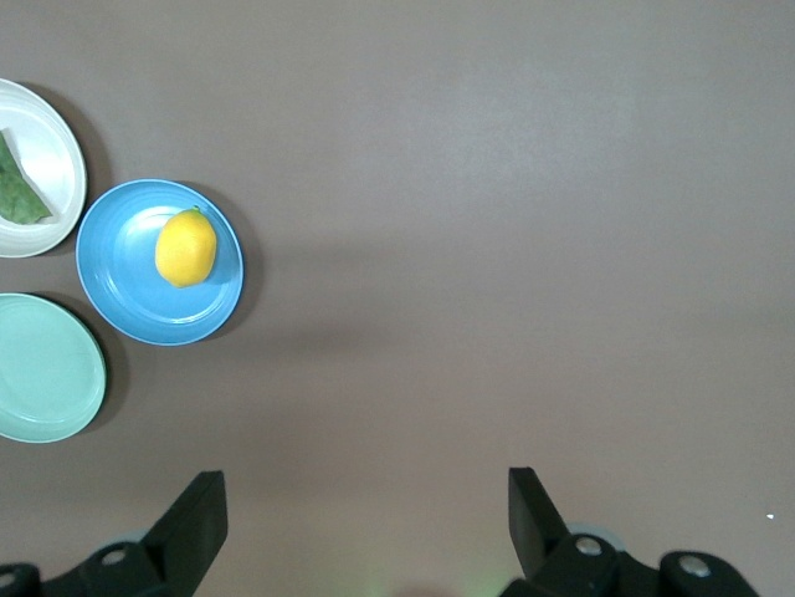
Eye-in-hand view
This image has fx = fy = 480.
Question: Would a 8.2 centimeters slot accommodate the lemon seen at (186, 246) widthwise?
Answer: Yes.

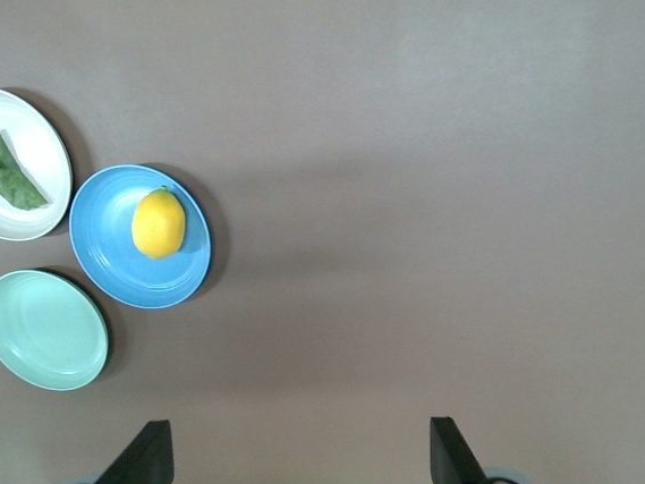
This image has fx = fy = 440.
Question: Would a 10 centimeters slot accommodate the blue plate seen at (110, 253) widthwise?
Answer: No.

